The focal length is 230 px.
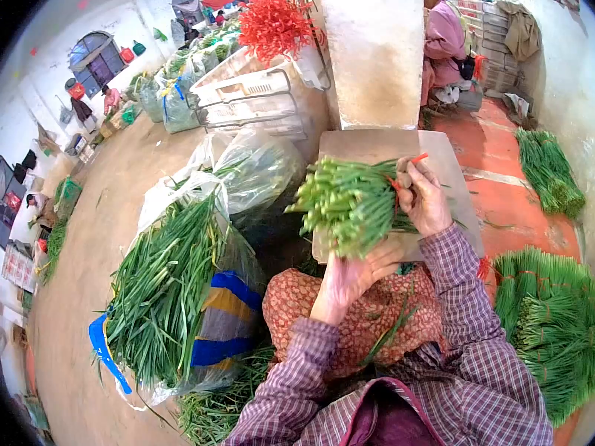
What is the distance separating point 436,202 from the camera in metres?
0.258

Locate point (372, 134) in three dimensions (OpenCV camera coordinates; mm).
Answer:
(232, -280, 656)

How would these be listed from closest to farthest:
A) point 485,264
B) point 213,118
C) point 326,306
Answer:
point 326,306 < point 485,264 < point 213,118

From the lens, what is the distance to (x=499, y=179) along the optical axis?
2.917 ft

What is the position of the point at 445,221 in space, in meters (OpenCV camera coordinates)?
(0.200, -0.002, 0.263)

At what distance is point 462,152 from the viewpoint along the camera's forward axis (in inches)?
39.59

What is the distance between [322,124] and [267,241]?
0.627m

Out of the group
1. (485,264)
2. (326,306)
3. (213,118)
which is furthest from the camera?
(213,118)

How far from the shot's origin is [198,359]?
359 mm

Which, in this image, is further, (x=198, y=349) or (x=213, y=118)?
(x=213, y=118)

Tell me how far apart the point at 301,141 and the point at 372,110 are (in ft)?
1.013

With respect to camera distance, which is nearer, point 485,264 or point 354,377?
point 354,377

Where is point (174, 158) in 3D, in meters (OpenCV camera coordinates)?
(-1.023, -0.529, 1.645)

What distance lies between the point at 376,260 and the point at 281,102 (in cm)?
64.3

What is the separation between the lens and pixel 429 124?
113.9 centimetres

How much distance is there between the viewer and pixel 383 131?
65.1 centimetres

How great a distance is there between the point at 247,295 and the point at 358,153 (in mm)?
522

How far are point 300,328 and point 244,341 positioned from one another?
327 millimetres

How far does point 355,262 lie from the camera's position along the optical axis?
390 mm

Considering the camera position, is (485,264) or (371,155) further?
(485,264)

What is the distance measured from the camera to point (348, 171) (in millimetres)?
257

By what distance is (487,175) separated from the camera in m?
0.907

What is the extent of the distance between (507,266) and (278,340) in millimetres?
896
